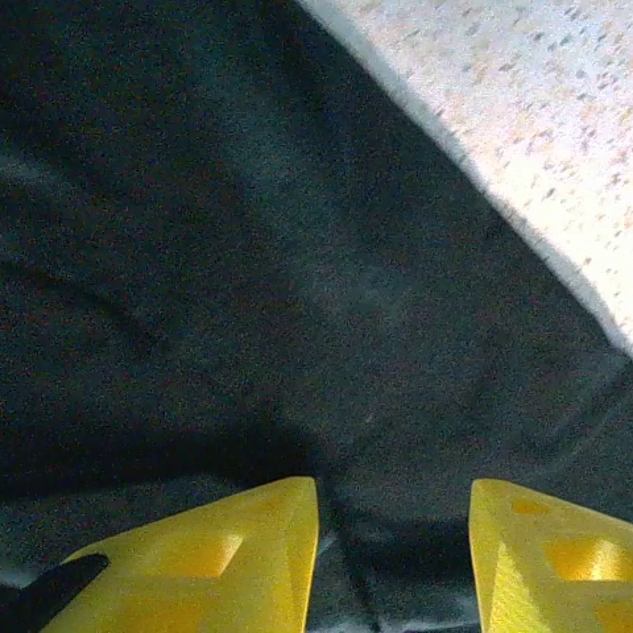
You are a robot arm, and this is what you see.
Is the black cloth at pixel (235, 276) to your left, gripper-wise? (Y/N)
Y
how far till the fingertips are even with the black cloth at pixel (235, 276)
66 mm
